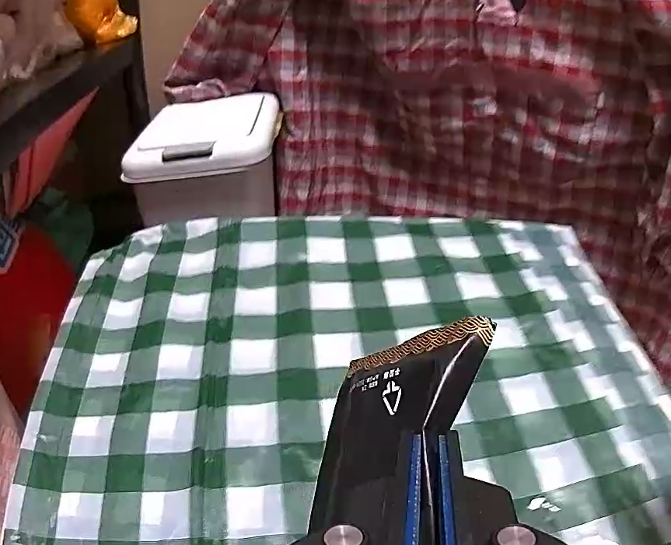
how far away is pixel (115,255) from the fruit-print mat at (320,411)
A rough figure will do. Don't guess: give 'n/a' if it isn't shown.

n/a

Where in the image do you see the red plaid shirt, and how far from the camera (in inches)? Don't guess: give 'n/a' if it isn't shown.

(509,76), 23 inches

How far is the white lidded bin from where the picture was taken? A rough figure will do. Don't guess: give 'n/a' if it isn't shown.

21 inches

